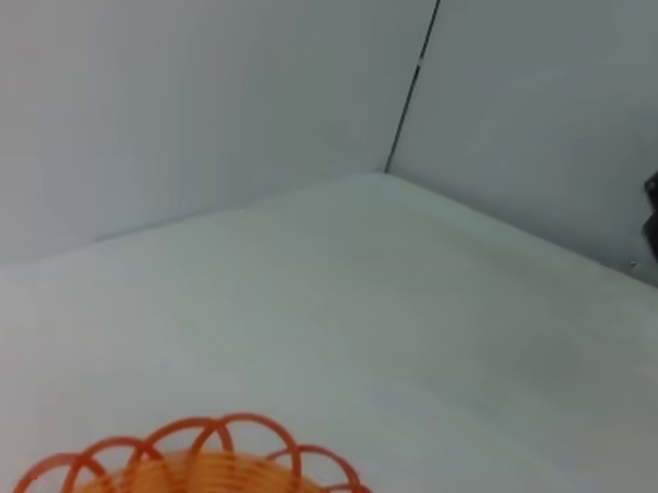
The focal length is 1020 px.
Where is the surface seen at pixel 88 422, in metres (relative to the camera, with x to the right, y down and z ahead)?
(-0.109, 0.080, 0.469)

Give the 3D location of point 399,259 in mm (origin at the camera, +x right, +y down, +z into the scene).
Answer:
(53, 10, 769)

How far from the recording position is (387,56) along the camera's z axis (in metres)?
0.884

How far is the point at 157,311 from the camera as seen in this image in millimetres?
586

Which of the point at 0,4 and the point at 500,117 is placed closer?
the point at 0,4

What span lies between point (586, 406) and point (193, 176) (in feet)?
0.987

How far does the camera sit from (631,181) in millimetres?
879

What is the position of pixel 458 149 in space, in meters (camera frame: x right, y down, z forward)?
(0.120, -0.090, 0.953)

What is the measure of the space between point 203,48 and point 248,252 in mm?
141

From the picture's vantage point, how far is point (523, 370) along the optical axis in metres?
0.648

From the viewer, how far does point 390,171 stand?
991 millimetres

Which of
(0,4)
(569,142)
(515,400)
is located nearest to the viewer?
(0,4)

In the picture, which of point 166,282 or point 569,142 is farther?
point 569,142

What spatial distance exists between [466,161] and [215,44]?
35.2 centimetres

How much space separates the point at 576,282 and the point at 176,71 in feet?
1.231

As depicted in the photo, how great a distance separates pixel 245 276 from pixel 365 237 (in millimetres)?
156

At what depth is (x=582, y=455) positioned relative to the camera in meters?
0.568

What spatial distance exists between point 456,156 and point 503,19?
0.131 metres

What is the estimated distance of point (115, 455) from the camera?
45.2cm

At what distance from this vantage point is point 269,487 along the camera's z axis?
423 mm

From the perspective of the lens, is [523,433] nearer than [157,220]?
Yes

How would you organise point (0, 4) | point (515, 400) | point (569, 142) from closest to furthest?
point (0, 4) < point (515, 400) < point (569, 142)

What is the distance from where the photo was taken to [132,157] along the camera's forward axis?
64.3 cm
